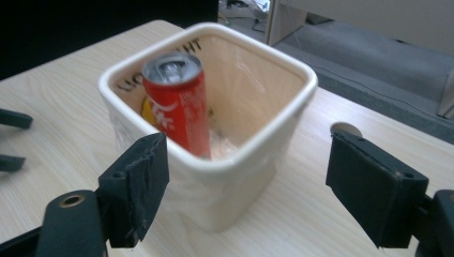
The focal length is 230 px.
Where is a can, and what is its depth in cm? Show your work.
Position in the image: (179, 107)
Opposite edges: (152, 109), (206, 104)
Size in the image = √((206 − 152)² + (109 − 104)²) = 54 px
True size ≈ 5.1 cm
Depth = focal length × true size ÷ size in the image = 230 × 5.1 ÷ 54 = 21.7 cm
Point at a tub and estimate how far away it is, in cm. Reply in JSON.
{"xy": [278, 118], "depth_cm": 17.8}
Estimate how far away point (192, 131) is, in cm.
23.2
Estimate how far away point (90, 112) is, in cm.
38.1
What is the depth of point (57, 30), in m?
0.875
